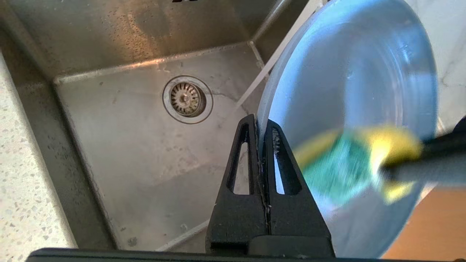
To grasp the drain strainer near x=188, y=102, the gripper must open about 4.5 inches.
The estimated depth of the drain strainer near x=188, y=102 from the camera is 21.3 inches.
